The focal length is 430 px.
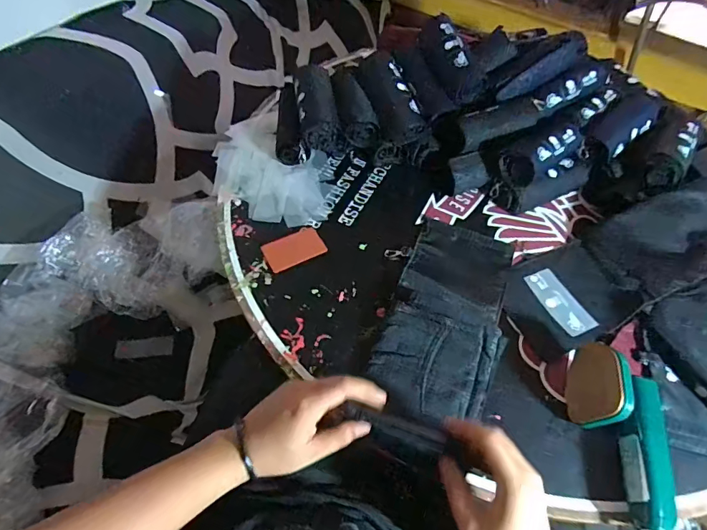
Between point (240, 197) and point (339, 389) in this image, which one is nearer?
point (339, 389)

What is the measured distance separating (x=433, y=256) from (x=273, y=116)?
16.19 inches

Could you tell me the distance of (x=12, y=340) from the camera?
28.19 inches

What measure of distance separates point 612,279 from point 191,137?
92.4cm

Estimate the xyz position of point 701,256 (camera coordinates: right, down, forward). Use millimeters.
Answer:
(493, -13, 611)

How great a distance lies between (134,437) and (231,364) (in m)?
0.20

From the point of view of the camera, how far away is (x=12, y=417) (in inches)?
25.81

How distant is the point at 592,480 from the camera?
47.1 cm

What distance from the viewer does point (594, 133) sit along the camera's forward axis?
684mm

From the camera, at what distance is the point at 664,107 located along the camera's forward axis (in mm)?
744

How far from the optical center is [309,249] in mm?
631

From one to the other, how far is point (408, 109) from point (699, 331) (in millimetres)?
502

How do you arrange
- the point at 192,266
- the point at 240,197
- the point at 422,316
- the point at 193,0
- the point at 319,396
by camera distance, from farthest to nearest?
the point at 193,0
the point at 192,266
the point at 240,197
the point at 422,316
the point at 319,396

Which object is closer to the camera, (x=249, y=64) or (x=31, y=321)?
(x=31, y=321)

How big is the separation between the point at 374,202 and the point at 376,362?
0.28 metres

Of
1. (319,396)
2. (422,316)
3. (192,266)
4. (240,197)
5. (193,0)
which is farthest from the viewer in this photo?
(193,0)

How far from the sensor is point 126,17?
109.5cm

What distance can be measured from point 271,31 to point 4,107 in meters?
0.68

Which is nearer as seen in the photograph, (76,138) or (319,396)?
(319,396)

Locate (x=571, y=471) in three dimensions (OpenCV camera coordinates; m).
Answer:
(0.241, 0.229, 0.478)

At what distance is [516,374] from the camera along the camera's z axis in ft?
1.77

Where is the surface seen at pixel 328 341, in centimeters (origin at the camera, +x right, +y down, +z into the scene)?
(-3.2, 9.9, 55.4)

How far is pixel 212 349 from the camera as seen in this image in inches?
33.40
